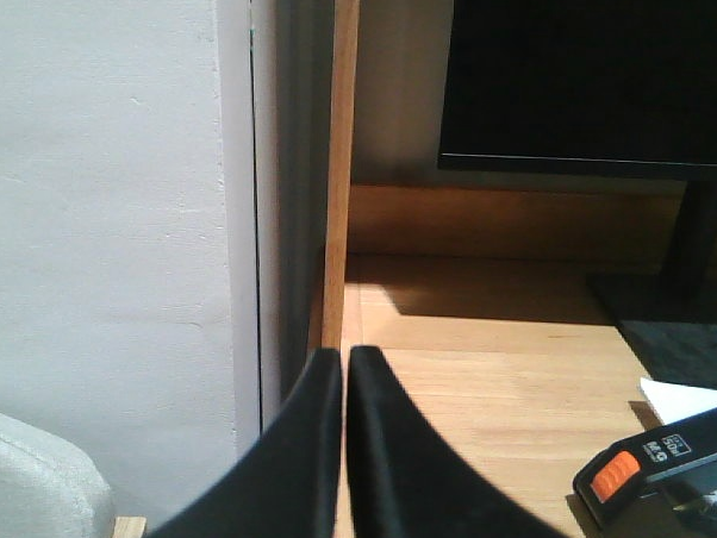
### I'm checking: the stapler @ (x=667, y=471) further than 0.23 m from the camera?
yes

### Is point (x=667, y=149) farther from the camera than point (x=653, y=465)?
yes

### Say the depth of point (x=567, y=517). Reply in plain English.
0.356 m, roughly.

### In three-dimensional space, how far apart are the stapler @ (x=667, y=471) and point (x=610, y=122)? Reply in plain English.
Approximately 0.238 m.

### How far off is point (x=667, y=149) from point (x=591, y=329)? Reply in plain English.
Approximately 0.177 m.

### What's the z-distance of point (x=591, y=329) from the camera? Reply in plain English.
0.538 m from the camera.

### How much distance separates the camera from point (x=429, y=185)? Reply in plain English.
Its depth is about 0.635 m.

